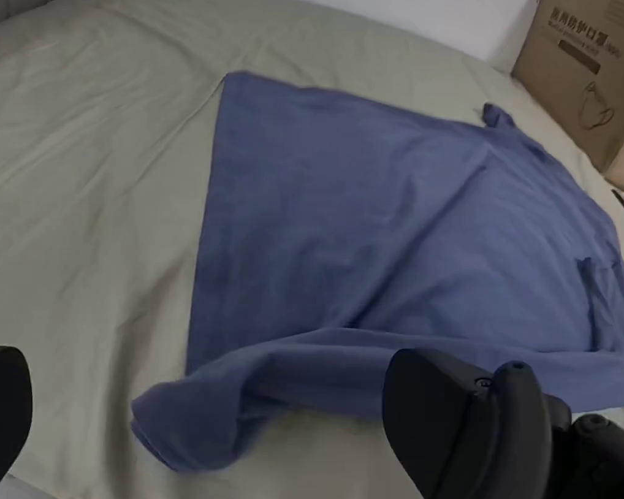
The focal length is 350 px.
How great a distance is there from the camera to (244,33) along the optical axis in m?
0.546

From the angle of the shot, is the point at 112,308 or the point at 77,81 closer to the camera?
the point at 112,308

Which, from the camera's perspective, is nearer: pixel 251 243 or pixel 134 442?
pixel 134 442

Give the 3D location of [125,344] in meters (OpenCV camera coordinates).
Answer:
(-0.102, 0.059, 0.176)

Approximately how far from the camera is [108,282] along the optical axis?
194 millimetres

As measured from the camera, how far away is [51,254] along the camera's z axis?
7.42 inches

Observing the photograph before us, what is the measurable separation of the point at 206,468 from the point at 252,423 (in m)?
0.033

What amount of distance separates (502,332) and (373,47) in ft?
2.159

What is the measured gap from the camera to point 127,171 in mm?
256

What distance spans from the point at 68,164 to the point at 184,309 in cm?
17.1

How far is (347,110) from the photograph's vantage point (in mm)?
430

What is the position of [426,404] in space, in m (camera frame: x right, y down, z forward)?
(0.031, 0.039, 0.083)

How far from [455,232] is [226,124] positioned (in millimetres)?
256

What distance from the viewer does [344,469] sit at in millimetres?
177

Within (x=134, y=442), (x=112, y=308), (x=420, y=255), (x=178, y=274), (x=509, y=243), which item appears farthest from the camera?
(x=509, y=243)

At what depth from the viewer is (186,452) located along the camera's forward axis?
141 mm

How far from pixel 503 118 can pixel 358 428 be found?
590mm

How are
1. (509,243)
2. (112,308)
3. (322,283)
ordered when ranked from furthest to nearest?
(509,243) > (322,283) > (112,308)

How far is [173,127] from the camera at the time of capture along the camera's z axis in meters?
0.311

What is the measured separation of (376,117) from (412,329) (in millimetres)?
301

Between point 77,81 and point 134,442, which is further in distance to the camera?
point 77,81

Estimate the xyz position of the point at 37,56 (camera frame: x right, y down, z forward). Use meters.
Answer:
(-0.382, -0.273, 0.333)

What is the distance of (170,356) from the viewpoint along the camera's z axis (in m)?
0.182
